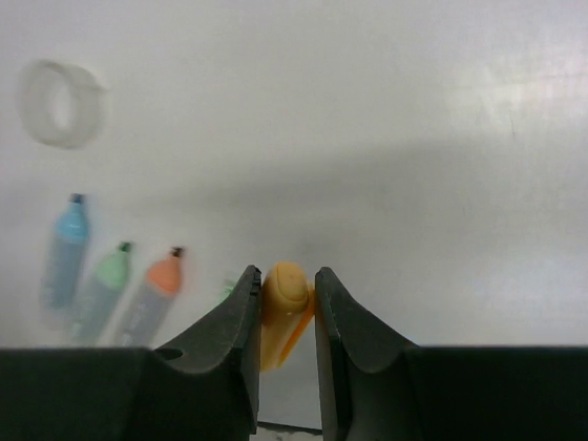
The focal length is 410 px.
> How far from the camera would you say the point at <113, 265> is? [cm]
I'd estimate 26.1cm.
> Along the viewing direction, how far away is the point at <151, 202>? [cm]
Estimated at 25.4cm.
> what depth is the point at <181, 6> at
[cm]
Roughly 22.6cm from the viewpoint.
> Need the camera-distance difference: the point at <184, 195> minus the point at <433, 292>. [cm]
Roughly 4.1cm farther from the camera.
